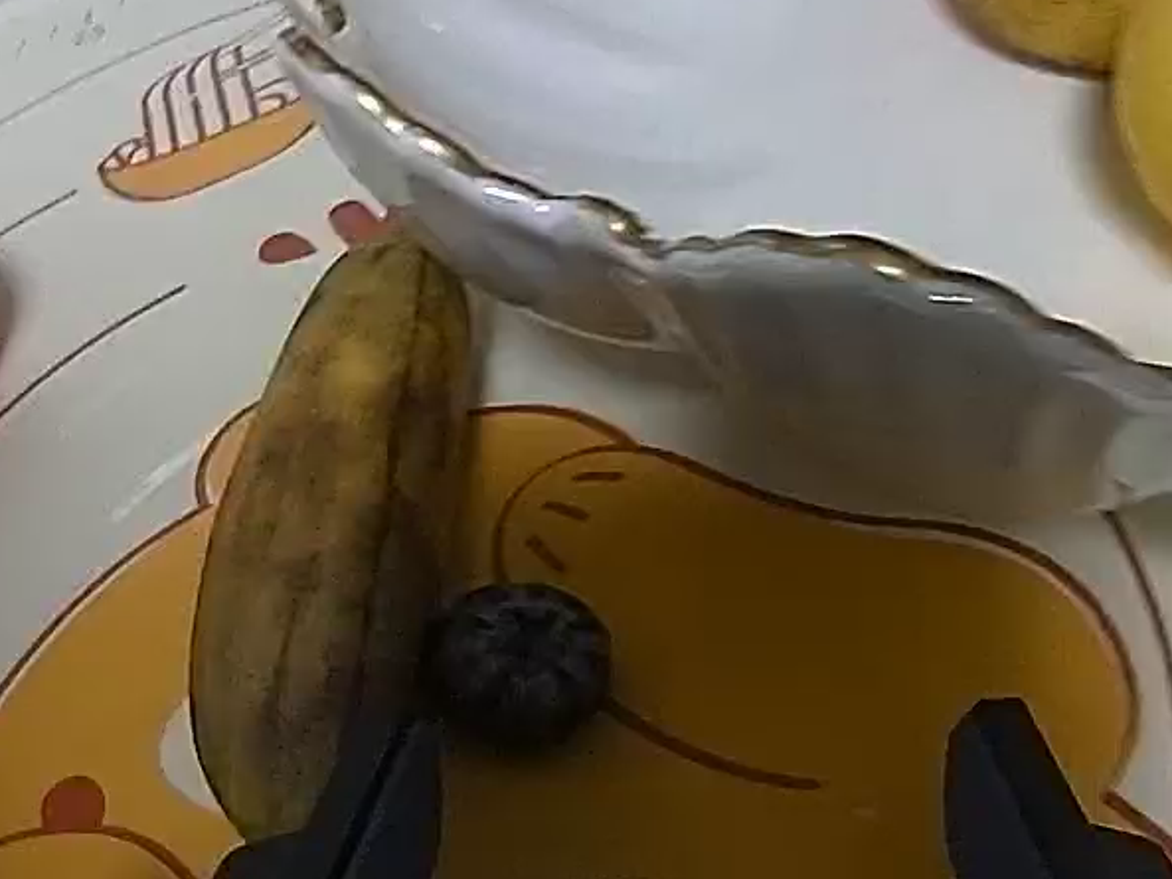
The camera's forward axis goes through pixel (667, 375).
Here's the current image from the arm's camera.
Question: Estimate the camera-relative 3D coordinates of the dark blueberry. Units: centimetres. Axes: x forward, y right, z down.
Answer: (13.5, -1.9, 2.9)

